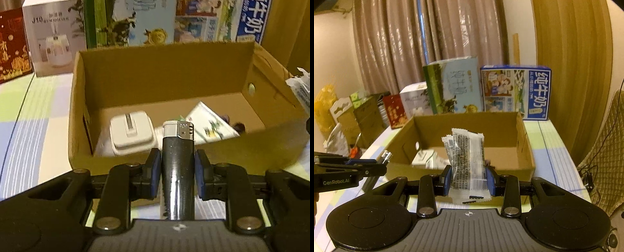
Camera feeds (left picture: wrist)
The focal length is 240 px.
Who is nearer to the camera, the surface at (x=279, y=75) or the lighter at (x=178, y=156)?
(A) the surface at (x=279, y=75) (B) the lighter at (x=178, y=156)
B
Report the depth value at the surface at (x=21, y=18).
(A) 741 mm (B) 429 mm
B
Which has the larger depth value, the surface at (x=251, y=89) or the surface at (x=280, y=75)?
(A) the surface at (x=251, y=89) (B) the surface at (x=280, y=75)
A
For this image, is the camera closer to the surface at (x=177, y=101) or not, when compared with the surface at (x=74, y=84)?
(A) No (B) Yes
A
Where along the depth axis is the surface at (x=34, y=131), counting from the camera?
(A) 410 mm (B) 241 mm
A
